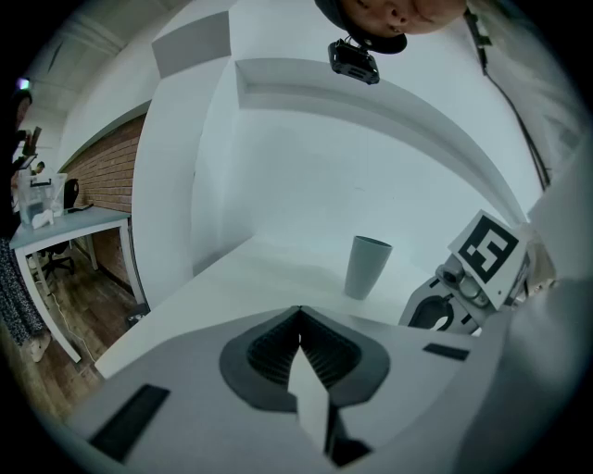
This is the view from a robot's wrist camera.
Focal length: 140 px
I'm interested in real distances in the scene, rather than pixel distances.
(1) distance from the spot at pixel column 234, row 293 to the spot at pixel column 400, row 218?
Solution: approximately 69.8 centimetres
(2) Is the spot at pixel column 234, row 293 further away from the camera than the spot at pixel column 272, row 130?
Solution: no
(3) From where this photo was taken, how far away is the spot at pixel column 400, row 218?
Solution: approximately 55.3 centimetres
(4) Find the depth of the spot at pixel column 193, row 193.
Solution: approximately 36.8 centimetres
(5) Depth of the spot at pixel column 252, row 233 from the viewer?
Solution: approximately 58.0 centimetres
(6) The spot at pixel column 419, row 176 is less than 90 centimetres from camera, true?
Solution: yes
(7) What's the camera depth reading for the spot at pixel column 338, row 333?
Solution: approximately 6.7 centimetres
